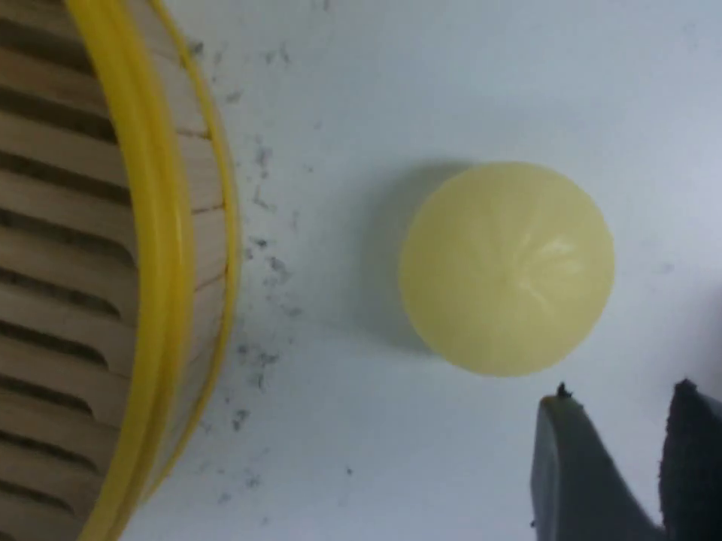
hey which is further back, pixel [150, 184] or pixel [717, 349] pixel [717, 349]
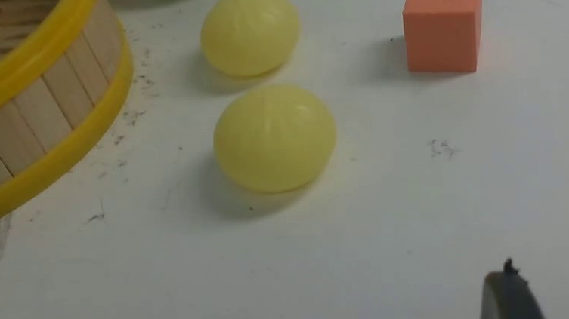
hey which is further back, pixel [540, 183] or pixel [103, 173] pixel [103, 173]
